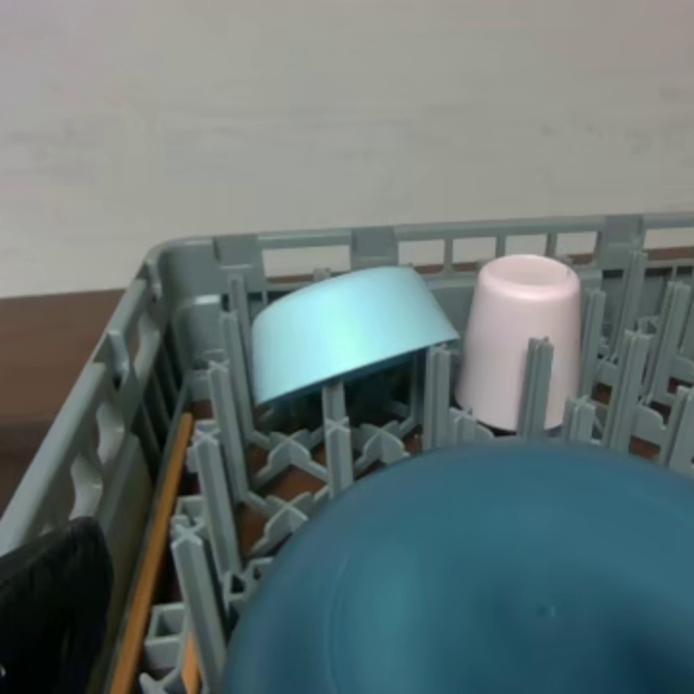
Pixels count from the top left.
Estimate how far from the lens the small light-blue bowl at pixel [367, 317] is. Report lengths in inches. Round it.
12
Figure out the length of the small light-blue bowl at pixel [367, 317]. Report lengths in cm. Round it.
10
